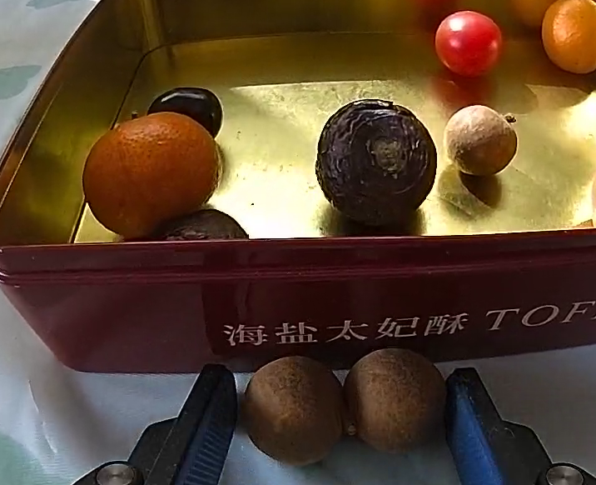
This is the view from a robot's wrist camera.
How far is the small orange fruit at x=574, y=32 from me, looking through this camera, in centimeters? 20.3 centimeters
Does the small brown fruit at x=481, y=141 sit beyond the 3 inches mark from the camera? yep
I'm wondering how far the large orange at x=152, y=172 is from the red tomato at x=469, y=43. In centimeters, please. 14.4 centimeters
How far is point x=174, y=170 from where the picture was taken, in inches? 5.5 inches
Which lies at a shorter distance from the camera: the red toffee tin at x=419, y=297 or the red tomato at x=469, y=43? the red toffee tin
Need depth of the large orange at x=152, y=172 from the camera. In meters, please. 0.137 meters
